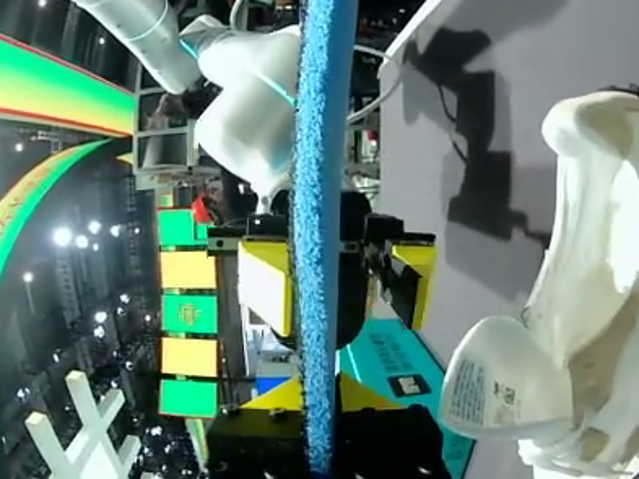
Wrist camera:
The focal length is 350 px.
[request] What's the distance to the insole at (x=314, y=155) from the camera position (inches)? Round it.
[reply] 2 inches
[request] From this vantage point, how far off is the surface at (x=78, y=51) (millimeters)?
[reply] 4106 millimeters
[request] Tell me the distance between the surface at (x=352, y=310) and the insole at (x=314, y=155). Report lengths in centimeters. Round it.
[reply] 18 centimeters
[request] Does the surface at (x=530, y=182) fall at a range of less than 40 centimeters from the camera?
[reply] Yep
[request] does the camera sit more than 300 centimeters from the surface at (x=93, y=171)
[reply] Yep
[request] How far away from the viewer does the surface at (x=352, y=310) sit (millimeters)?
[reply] 229 millimeters
